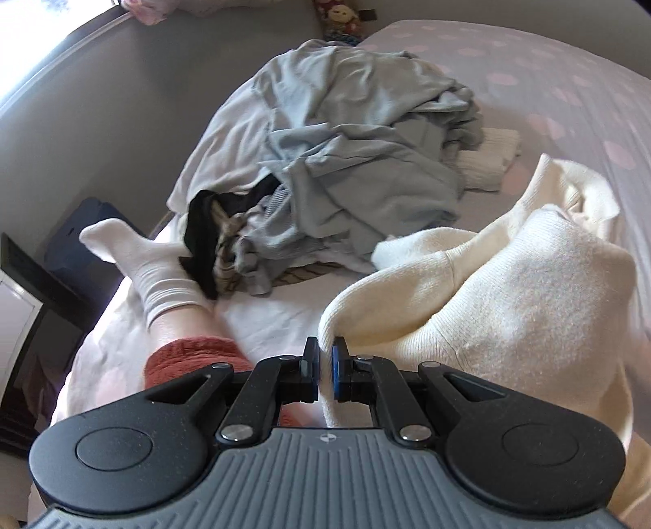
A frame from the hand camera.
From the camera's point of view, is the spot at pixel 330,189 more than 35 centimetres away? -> no
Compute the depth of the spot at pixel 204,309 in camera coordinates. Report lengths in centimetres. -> about 28.7 centimetres
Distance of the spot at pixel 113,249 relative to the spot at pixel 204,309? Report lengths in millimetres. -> about 158 millimetres
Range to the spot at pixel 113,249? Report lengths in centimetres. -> about 30.8 centimetres
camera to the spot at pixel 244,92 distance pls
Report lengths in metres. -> about 0.354 metres
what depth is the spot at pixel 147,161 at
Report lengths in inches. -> about 39.0 inches
